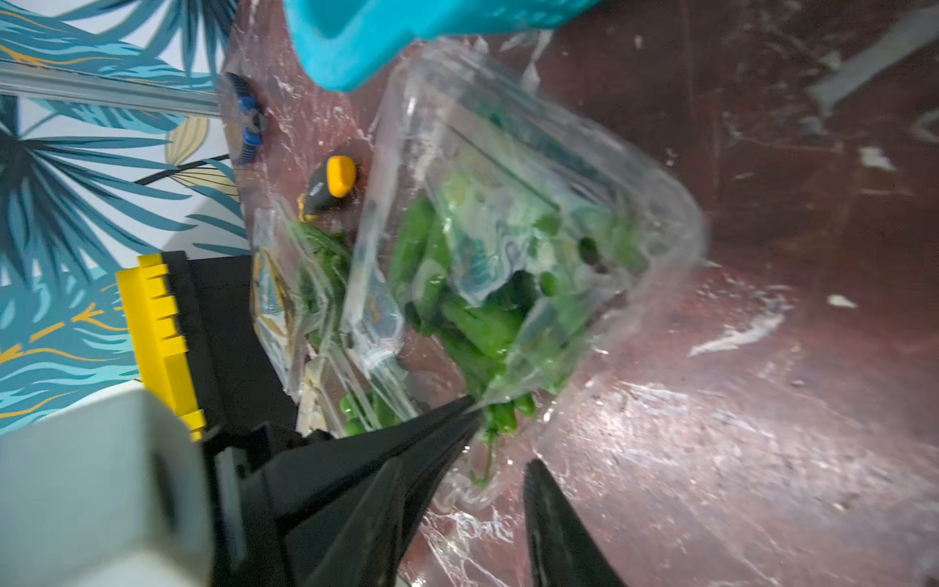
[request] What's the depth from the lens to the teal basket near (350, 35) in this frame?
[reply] Close to 3.5 in.
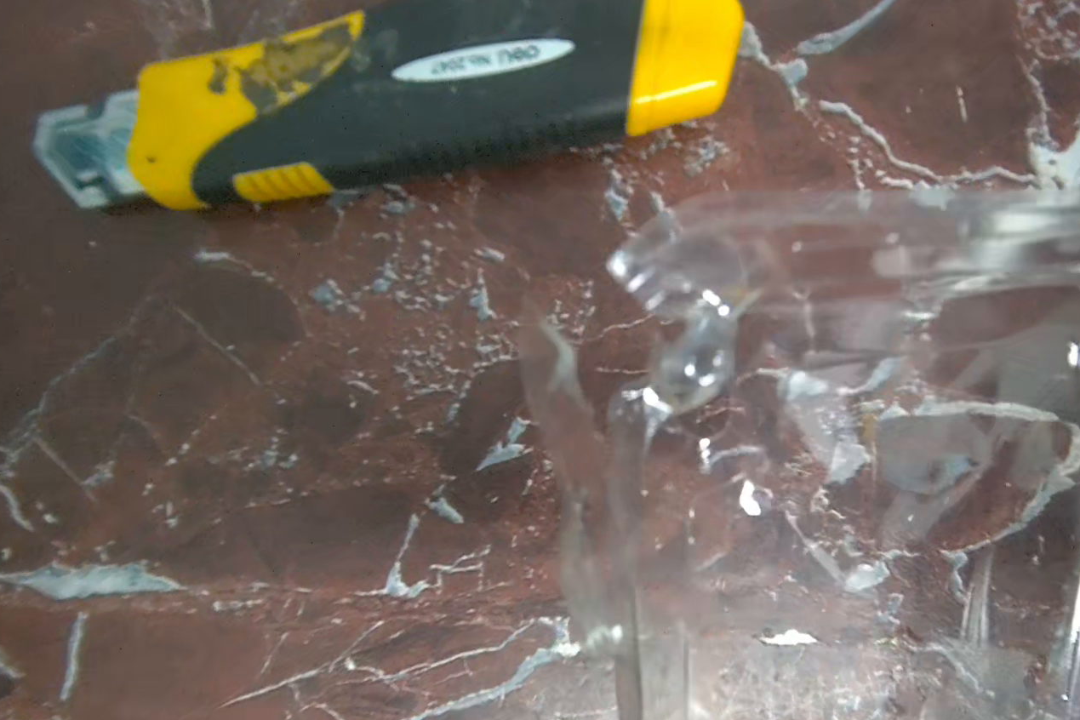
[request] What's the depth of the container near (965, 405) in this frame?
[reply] Close to 6.3 in.
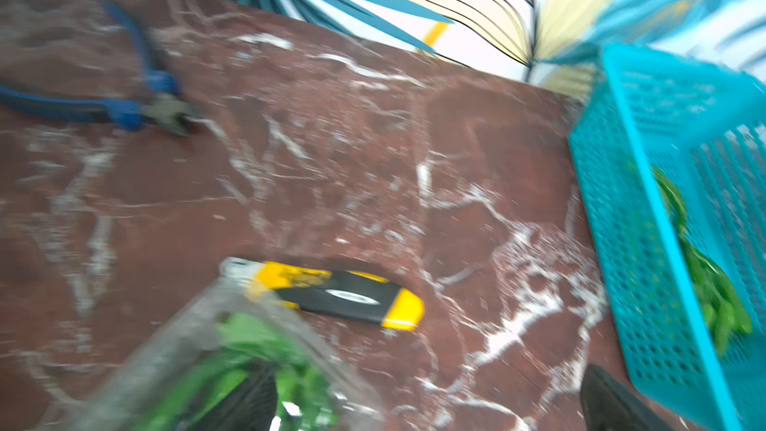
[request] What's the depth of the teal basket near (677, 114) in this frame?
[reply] Close to 16.3 in.
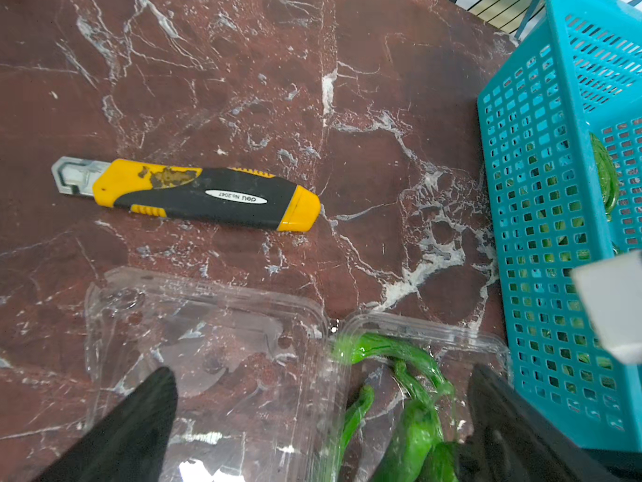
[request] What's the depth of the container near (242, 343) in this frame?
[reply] Close to 8.0 in.
